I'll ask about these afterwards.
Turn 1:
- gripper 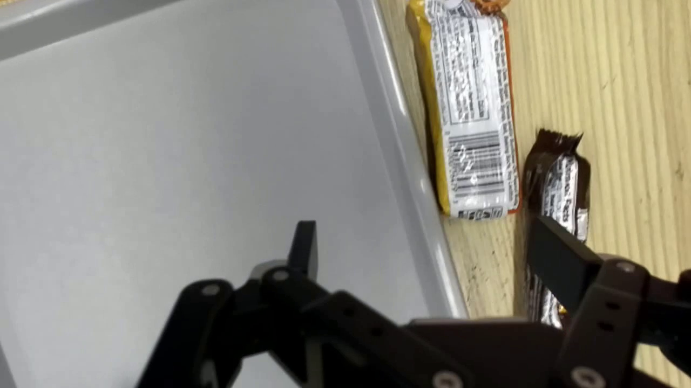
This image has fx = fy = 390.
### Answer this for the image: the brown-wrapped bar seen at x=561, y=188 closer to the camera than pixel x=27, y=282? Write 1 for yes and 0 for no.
1

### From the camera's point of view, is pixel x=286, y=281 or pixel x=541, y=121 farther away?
pixel x=541, y=121

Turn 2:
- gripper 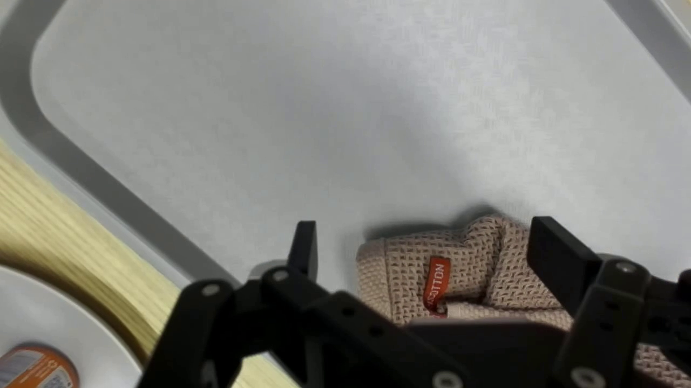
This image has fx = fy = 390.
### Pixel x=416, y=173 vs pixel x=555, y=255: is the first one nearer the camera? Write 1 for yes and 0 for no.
0

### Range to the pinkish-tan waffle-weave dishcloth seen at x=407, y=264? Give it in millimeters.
223 millimeters

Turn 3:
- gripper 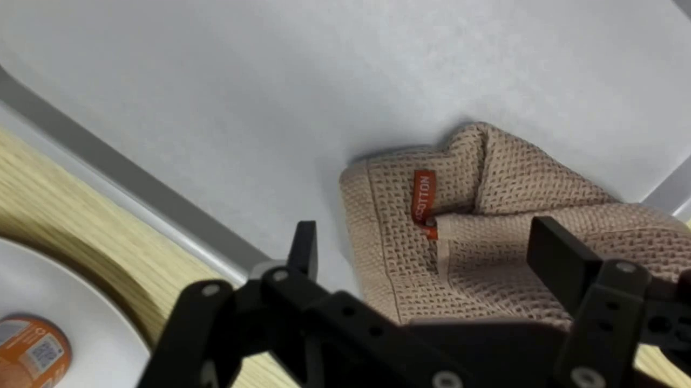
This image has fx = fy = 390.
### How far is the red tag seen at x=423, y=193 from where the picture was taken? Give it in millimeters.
214 millimeters

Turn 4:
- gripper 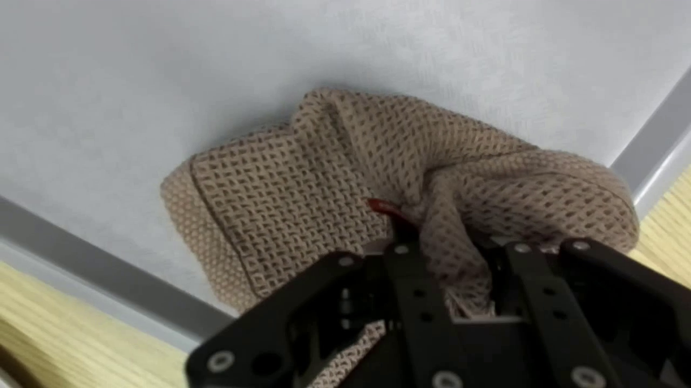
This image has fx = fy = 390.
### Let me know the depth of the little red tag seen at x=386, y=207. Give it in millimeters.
150 millimeters

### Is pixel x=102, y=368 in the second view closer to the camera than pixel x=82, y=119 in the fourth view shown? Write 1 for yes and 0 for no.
0

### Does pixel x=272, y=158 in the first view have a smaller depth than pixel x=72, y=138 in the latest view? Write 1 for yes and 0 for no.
0

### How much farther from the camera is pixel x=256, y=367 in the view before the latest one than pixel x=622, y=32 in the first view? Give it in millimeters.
71 millimeters

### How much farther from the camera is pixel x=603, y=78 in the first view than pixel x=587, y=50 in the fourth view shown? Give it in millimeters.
38 millimeters

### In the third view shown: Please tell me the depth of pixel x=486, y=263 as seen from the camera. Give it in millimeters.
220 millimeters

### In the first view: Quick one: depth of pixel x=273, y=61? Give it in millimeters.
224 millimeters

